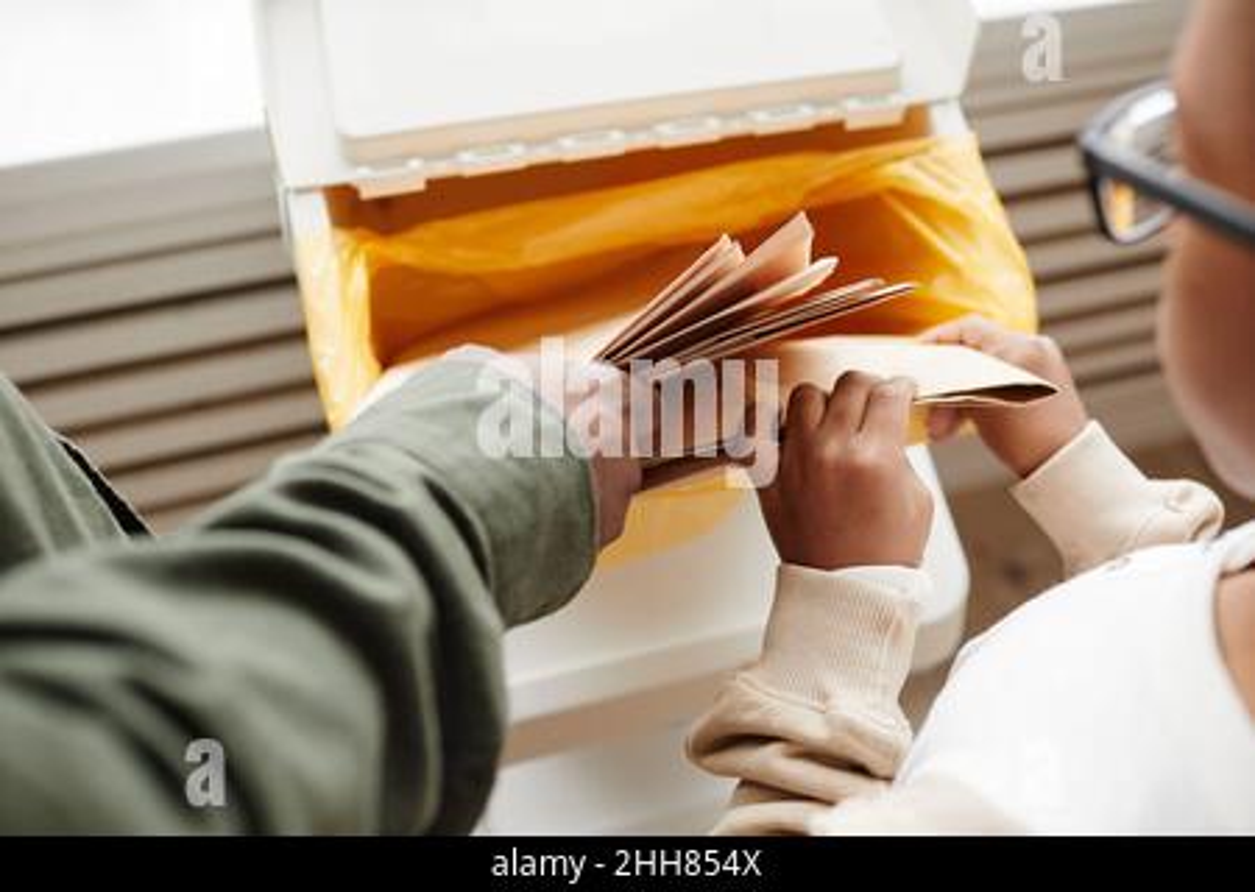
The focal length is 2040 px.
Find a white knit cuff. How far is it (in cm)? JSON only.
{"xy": [840, 634], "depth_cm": 77.0}
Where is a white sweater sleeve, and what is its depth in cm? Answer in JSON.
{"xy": [815, 698], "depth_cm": 76.1}
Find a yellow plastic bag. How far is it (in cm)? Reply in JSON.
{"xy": [640, 252], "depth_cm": 95.7}
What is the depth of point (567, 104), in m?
0.86
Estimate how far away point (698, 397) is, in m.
0.78
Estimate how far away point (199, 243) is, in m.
1.09
